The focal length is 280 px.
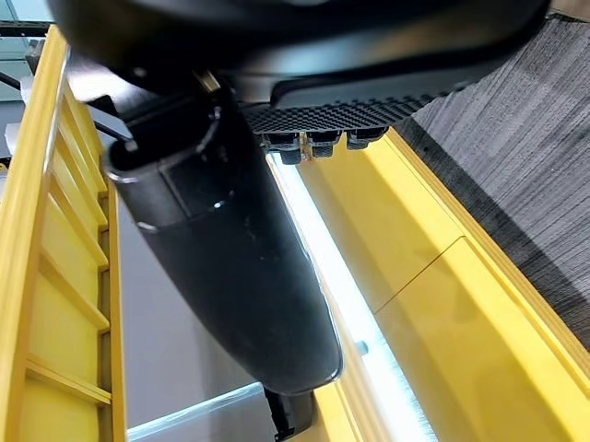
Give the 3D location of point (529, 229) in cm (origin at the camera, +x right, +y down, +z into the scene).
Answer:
(53.7, 0.0, 63.7)

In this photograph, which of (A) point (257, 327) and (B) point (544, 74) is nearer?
(A) point (257, 327)

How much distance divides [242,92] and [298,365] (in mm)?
69

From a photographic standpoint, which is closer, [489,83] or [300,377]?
[300,377]

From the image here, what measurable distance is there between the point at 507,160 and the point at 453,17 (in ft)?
2.585

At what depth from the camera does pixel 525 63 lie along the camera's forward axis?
589 mm

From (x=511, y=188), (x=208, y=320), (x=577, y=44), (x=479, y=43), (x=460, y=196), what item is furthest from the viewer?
(x=460, y=196)

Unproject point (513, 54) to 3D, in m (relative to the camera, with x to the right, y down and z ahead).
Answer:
(0.038, -0.031, 0.048)

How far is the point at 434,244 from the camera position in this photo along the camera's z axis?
0.640m

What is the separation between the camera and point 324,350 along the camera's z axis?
0.077 m

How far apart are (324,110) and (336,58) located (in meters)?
0.021

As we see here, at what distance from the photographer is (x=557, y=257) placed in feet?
1.955

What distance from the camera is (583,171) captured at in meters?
0.535

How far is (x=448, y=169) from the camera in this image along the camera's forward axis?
0.798 meters

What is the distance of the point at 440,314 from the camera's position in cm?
66.0

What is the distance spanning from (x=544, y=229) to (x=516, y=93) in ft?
1.015

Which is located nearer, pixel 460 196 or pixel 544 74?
pixel 544 74

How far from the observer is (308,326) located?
2.79 inches

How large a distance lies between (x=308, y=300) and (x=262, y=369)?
0.025m

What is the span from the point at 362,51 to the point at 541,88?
77.6 cm

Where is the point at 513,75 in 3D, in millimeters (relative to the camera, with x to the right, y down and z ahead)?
(486, -345, 615)

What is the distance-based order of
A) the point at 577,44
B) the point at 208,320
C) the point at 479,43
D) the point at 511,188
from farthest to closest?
the point at 511,188 → the point at 577,44 → the point at 208,320 → the point at 479,43

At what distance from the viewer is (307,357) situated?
0.248 feet
